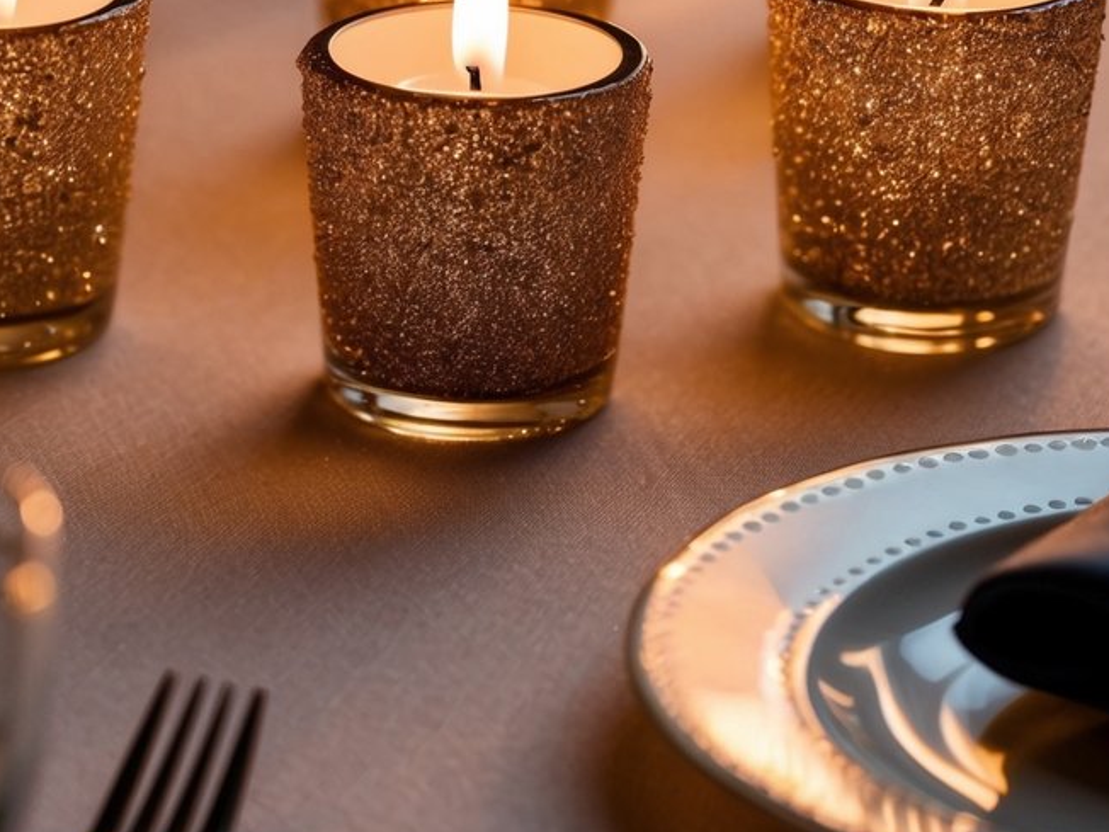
- Figure out the length of the white candle wax @ column 436, row 70.
(1) 199 millimeters (2) 51 millimeters (3) 101 millimeters (4) 26 millimeters
- 2
- real length of the glass base of votive holder @ column 472, row 410?
(1) 46 millimeters (2) 89 millimeters
- 1
